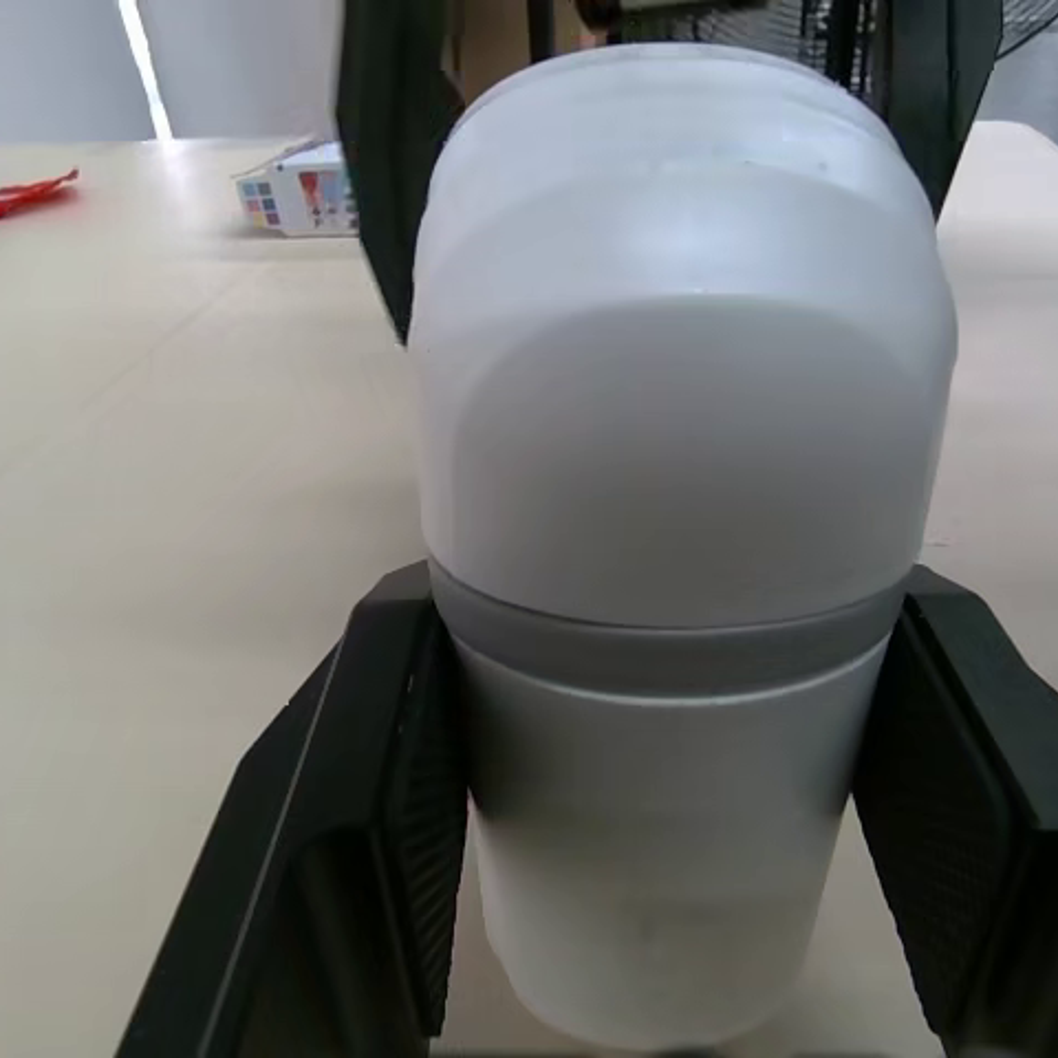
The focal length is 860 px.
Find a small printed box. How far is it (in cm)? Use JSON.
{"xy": [294, 192], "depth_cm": 39.3}
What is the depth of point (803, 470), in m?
0.060
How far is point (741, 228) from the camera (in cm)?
6.0
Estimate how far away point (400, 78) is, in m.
0.100
